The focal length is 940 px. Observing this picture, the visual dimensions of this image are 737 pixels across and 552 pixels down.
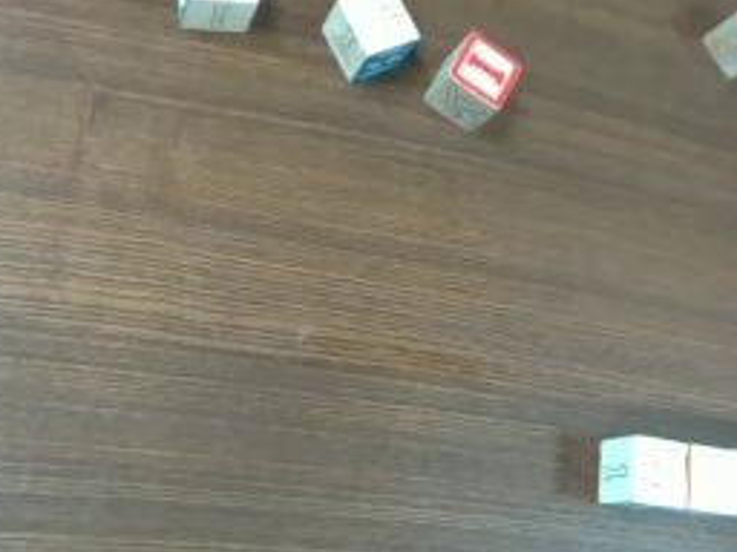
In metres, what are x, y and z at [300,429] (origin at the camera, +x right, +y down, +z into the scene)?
(-0.028, 0.065, 0.397)

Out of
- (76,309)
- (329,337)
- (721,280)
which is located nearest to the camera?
(76,309)

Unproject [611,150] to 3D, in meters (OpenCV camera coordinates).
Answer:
(0.129, -0.066, 0.491)

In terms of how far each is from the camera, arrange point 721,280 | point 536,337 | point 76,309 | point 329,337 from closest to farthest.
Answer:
point 76,309, point 329,337, point 536,337, point 721,280

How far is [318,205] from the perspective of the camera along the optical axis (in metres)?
0.43

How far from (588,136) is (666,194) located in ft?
0.17

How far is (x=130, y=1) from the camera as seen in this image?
42.2 cm

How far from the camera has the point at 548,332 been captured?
449mm

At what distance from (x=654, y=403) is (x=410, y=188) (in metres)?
0.16

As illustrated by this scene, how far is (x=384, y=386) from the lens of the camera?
1.358ft

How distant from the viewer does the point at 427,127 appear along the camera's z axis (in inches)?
17.96

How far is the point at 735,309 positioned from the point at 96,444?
329 mm

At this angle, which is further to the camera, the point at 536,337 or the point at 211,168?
the point at 536,337

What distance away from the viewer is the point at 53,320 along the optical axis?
0.38 m

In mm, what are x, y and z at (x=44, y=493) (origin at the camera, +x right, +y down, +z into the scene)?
(-123, 83, 357)

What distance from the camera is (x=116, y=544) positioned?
361mm

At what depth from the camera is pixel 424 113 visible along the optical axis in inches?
18.02

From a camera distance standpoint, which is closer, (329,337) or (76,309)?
(76,309)

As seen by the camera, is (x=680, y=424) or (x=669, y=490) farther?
(x=680, y=424)

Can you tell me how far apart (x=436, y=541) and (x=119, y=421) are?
0.471ft

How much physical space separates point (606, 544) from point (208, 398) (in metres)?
0.20

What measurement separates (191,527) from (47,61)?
0.20 meters

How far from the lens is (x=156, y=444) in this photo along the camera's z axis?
14.77 inches
